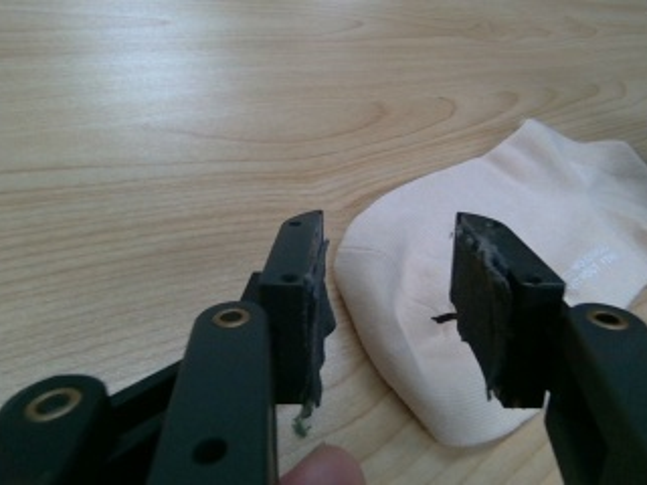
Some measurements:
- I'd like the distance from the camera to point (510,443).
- 117 mm
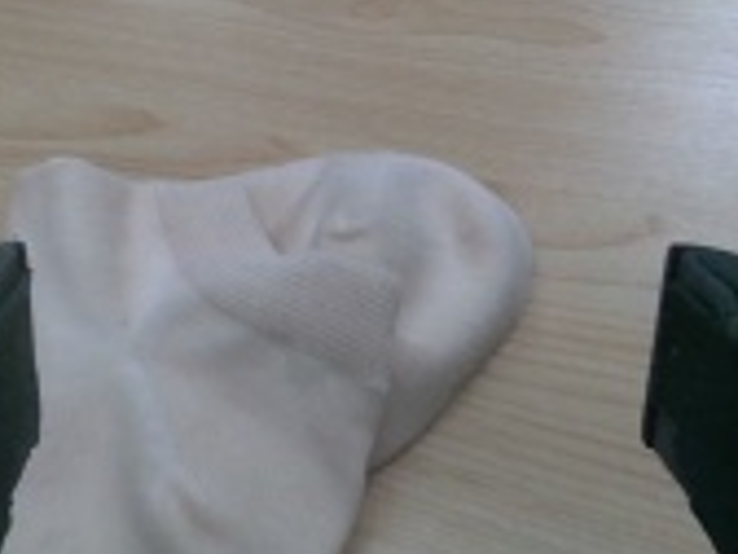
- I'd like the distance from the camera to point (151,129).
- 228 mm
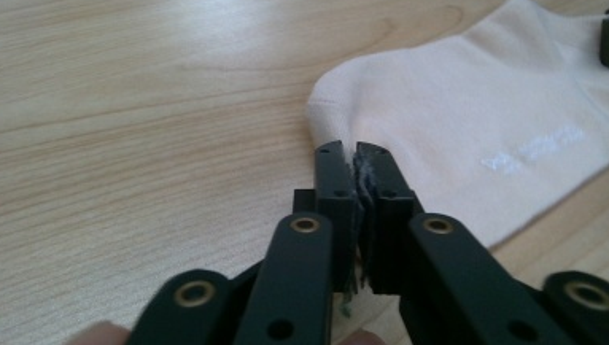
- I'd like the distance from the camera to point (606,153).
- 136 mm
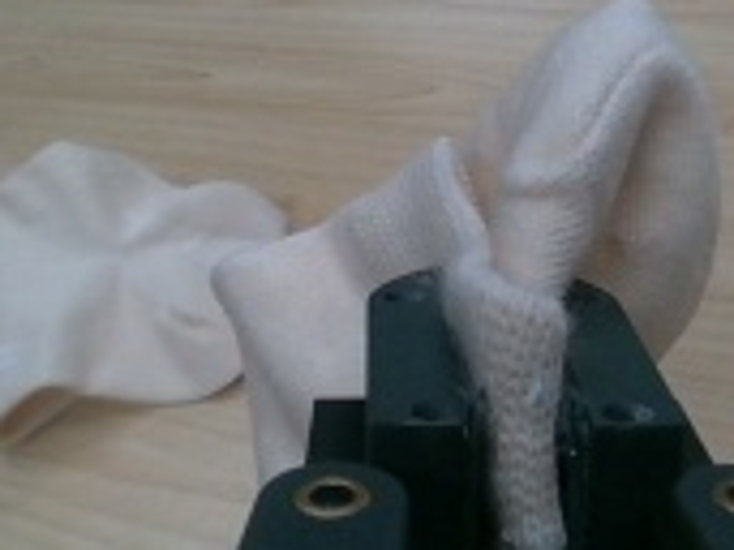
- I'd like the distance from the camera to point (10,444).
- 267 mm
